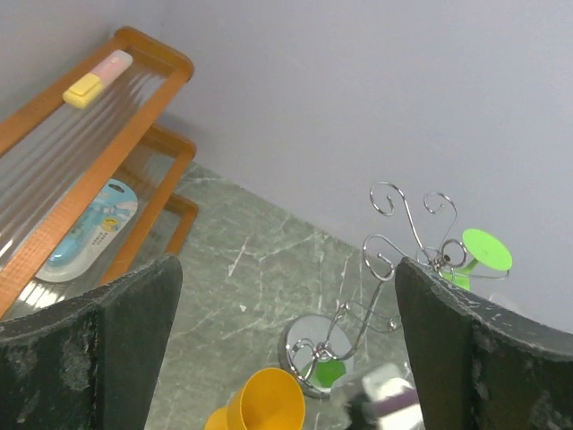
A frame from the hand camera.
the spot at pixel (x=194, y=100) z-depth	30.3 inches
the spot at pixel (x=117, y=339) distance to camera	3.9 inches
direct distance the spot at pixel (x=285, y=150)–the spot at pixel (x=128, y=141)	16.2 inches
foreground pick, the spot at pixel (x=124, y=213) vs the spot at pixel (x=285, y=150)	the spot at pixel (x=124, y=213)
